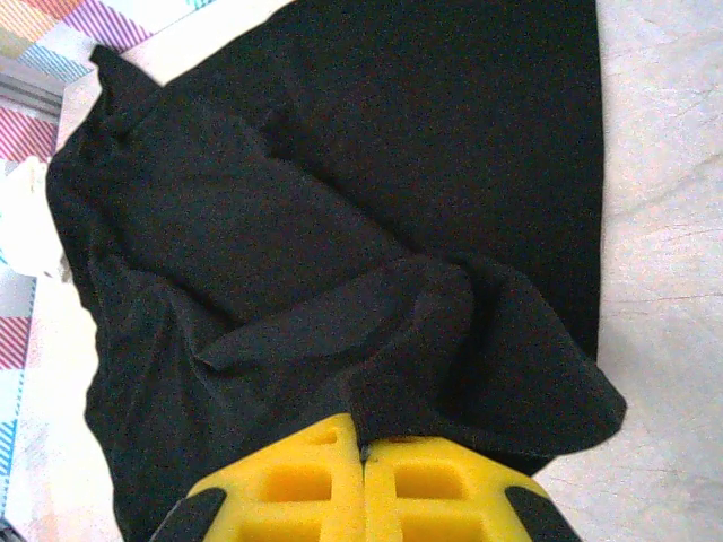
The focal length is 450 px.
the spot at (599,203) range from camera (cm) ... 24.2
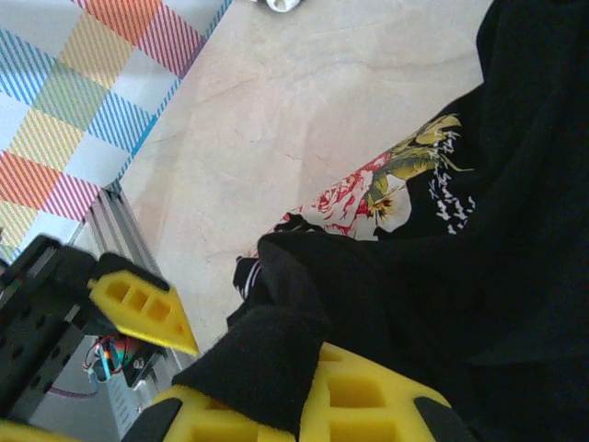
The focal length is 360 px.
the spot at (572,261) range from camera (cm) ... 16.9
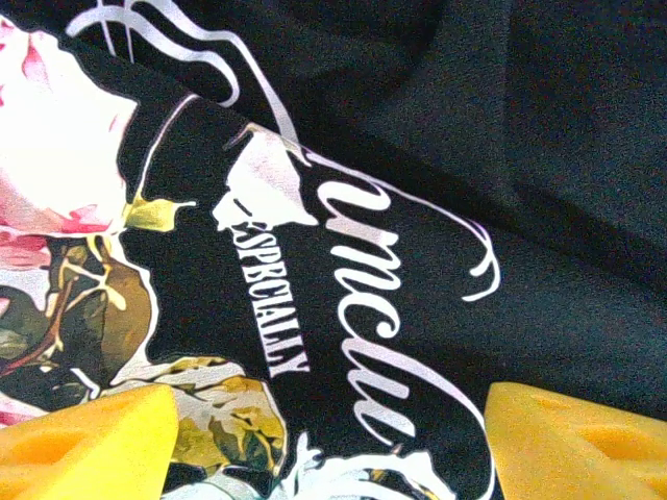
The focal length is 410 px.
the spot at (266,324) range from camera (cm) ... 10.2
